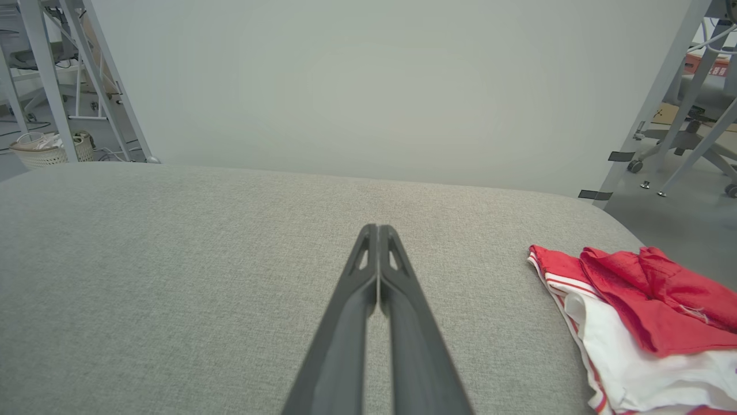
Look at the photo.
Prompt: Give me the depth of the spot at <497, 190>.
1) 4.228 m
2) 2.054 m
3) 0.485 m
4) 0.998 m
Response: 3)

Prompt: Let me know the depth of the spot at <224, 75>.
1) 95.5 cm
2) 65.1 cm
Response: 2)

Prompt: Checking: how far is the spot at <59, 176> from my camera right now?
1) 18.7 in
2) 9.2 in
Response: 1)

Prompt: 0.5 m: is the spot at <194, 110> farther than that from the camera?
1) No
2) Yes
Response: 2)

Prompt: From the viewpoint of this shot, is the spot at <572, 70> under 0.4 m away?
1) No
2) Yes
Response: 1)

